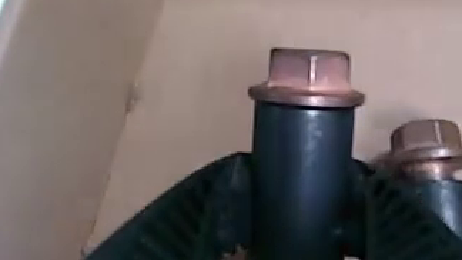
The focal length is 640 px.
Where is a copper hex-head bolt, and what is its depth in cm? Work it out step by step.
Pixel: (427, 146)
Opposite edges: (428, 178), (435, 119)
Apparent size = √((435 − 428)² + (178 − 119)²) = 59 px
Physical size ≈ 1.4 cm
Distance = focal length × physical size ÷ apparent size = 640 × 1.4 ÷ 59 = 15.2 cm
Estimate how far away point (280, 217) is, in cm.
12.4
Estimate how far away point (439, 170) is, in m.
0.14
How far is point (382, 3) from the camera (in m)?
0.18
